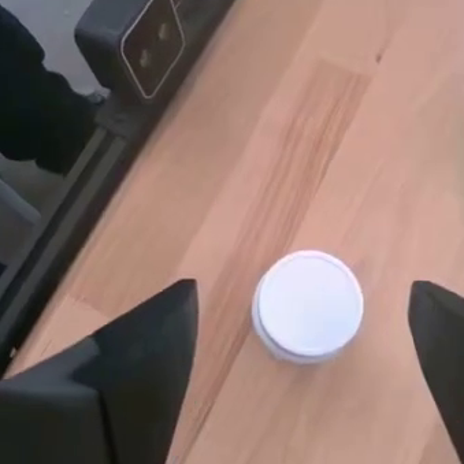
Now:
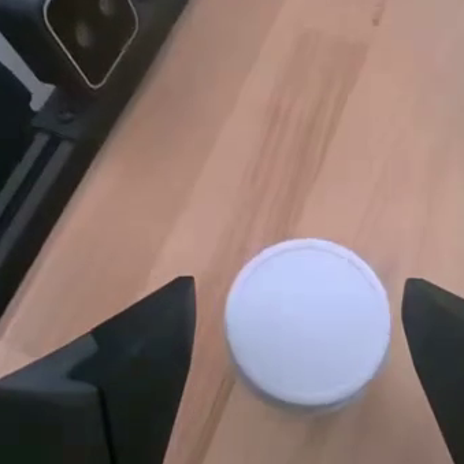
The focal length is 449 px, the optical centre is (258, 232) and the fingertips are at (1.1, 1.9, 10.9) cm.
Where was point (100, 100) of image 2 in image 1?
[149, 105]
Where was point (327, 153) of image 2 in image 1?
[328, 170]
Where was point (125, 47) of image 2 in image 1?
[173, 63]
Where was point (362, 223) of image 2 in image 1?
[348, 231]
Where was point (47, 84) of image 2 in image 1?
[105, 88]
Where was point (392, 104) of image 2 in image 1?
[384, 132]
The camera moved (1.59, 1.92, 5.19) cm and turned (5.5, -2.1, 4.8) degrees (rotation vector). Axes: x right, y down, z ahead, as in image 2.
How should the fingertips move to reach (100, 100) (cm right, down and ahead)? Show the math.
Match in image 1: (149, 105)
Lens distortion: small
Without the rotation = (149, 105) rotated by (-5.5, 2.1, -4.8) degrees = (160, 160)
Disparity in x = 160 - 100 = 60 px
Pixels from centre = 160 - 258 = -98 px
Depth = (focal length * move right - pixels from centre * move ahead) / disparity = (449 * 1.59 - (-98) * 5.19) / 60 = (713.91 - (-508.62)) / 60 = 1222.53 / 60 = 20.4 cm
Right of the camera = (x - centre x) * depth / focal length = (100 - 258) * 20.4 / 449 = -7.2 cm
Down from the camera = (y - centre y) * depth / focal length = (100 - 232) * 20.4 / 449 = -6.0 cm
Offset = (right, down, depth) - fingertips = (-7.2, -6.0, 20.4) - (1.1, 1.9, 10.9) = (-8.3, -7.9, 9.5) cm
Would closing now pinch that exact spot? no
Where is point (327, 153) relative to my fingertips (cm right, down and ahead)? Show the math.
Match in image 1: (328, 170)
Lens distortion: small
Without the rotation = (328, 170) rotated by (-5.5, 2.1, -4.8) degrees = (341, 207)
Disparity in y = 207 - 153 = 54 px
Pixels from centre = 207 - 232 = -25 px
Depth = (focal length * move down - pixels from centre * move ahead) / disparity = (449 * 1.92 - (-25) * 5.19) / 54 = (862.08 - (-129.75)) / 54 = 991.83 / 54 = 18.4 cm
Right of the camera = (x - centre x) * depth / focal length = (327 - 258) * 18.4 / 449 = 2.8 cm
Down from the camera = (y - centre y) * depth / focal length = (153 - 232) * 18.4 / 449 = -3.2 cm
Offset = (right, down, depth) - fingertips = (2.8, -3.2, 18.4) - (1.1, 1.9, 10.9) = (1.7, -5.1, 7.5) cm
Would closing now pinch that exact spot? no
